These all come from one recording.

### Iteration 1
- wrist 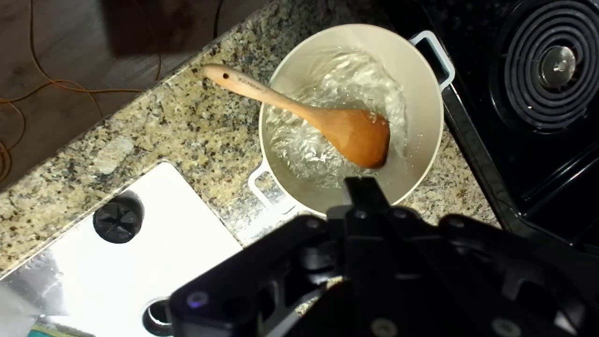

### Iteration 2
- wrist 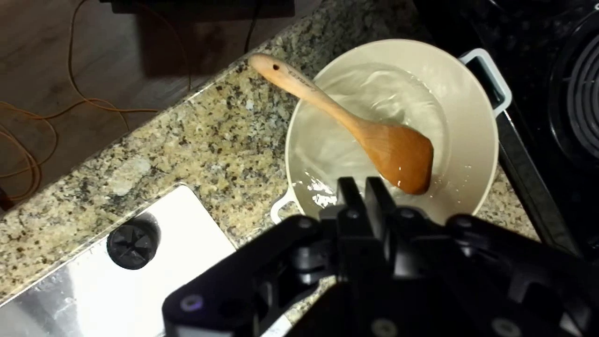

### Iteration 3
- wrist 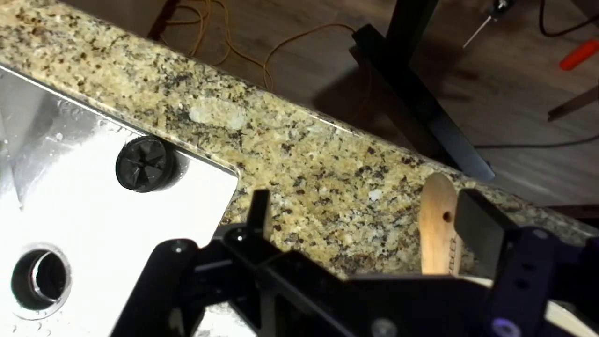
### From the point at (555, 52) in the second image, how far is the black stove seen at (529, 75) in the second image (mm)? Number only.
45

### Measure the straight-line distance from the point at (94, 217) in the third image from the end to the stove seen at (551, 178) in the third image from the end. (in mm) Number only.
800

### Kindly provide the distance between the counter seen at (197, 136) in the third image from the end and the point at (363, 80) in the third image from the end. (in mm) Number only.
261

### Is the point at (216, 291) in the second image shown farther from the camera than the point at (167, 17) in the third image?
No.

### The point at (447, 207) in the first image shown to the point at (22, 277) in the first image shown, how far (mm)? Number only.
800

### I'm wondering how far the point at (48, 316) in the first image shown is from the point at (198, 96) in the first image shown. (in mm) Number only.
556

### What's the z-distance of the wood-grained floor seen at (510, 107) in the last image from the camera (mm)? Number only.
1184

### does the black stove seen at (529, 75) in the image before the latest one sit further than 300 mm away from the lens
Yes.

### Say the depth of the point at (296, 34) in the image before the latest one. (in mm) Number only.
454

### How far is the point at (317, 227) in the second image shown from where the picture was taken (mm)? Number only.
123

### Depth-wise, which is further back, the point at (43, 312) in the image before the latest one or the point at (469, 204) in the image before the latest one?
point at (43, 312) in the image before the latest one

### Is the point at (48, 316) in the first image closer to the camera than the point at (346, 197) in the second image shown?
No.

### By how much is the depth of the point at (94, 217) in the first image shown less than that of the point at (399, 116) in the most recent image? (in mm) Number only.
572

